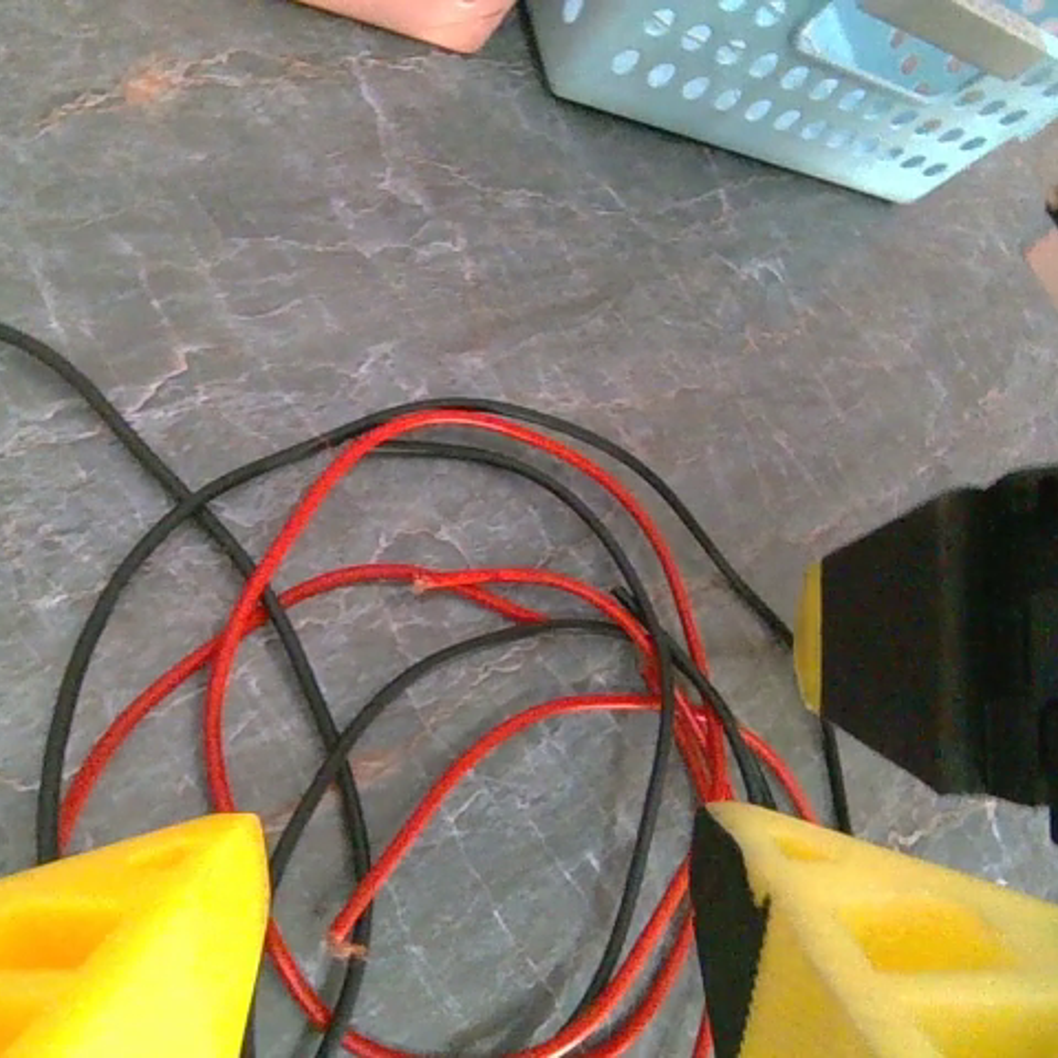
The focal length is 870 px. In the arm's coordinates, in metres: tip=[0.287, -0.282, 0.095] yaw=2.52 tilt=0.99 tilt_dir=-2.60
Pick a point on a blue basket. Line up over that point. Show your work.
Blue basket: pixel (880, 98)
Where the gripper would land: (253, 880)
Offset right in the picture ≈ 0.176 m
Offset up in the picture ≈ 0.249 m
Picture right, in the arm's axes = (cos(yaw), sin(yaw)) = (cos(2.52), sin(2.52)) = (-0.813, 0.582)
Picture up, in the arm's axes = (-sin(yaw), cos(yaw)) = (-0.582, -0.813)
Move = offset right × picture right + offset up × picture up = 0.176 × (-0.813, 0.582) + 0.249 × (-0.582, -0.813) = (-0.288, -0.100) m
New position = tip + move = (0.287, -0.282) + (-0.288, -0.100) = (-0.001, -0.382) m
Distance to move = √((-0.288)² + (-0.100)²) = 0.305 m
Lined up already (within 0.02 m)? 0.305 ≥ 0.02, so no
